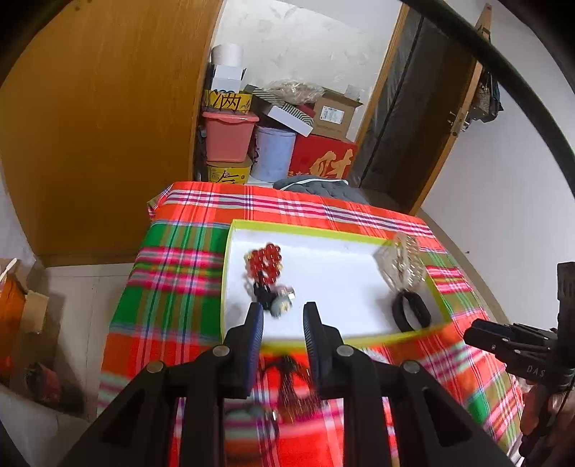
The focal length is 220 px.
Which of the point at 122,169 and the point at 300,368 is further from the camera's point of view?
the point at 122,169

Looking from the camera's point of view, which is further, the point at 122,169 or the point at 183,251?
the point at 122,169

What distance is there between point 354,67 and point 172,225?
121.3 cm

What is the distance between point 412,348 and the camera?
0.216 metres

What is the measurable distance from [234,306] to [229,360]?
142mm

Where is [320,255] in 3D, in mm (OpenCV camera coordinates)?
(48, 8, 296)

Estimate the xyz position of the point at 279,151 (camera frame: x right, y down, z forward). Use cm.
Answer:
(-2.6, -44.1, 91.9)

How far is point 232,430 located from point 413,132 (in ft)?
7.724

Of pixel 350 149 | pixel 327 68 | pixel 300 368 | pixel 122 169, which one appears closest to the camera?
pixel 300 368

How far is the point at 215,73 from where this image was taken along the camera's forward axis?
594 millimetres

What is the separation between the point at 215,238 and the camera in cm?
27.5

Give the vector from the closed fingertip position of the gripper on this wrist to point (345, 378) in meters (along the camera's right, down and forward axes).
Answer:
(0.021, 0.010, -0.065)

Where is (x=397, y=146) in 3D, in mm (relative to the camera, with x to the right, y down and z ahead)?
(1060, -967, 1718)

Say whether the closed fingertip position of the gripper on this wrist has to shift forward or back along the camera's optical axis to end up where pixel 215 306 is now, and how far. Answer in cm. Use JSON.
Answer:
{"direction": "forward", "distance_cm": 7.5}

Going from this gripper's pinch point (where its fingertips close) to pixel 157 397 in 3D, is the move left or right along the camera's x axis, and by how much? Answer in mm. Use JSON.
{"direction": "left", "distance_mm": 39}

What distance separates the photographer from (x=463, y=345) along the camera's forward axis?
230 millimetres

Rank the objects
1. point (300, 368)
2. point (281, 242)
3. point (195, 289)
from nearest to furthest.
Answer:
point (300, 368) < point (195, 289) < point (281, 242)

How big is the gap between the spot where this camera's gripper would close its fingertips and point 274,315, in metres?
0.086

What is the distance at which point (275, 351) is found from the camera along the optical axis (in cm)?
17.3

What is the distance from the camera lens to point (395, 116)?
1.480 metres

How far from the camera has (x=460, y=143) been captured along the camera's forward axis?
4.470ft

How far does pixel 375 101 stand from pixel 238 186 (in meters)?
1.229

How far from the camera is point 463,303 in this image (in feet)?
0.981

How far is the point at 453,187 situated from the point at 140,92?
2.256m

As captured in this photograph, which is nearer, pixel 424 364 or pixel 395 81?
pixel 424 364

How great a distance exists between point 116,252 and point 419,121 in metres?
2.463

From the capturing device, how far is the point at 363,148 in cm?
164.1
